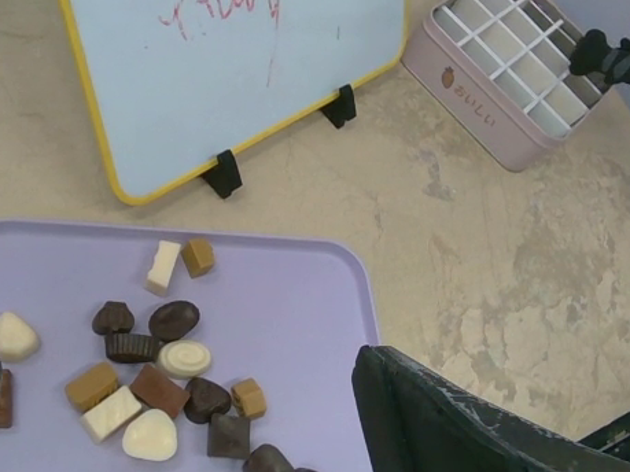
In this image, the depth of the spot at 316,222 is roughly 19.9 in.
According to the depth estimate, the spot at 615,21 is 32.7 in from the camera.
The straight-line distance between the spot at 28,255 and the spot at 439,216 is 14.3 in.
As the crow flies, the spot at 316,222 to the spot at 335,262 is 1.5 in.
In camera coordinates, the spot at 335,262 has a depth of 19.3 in.
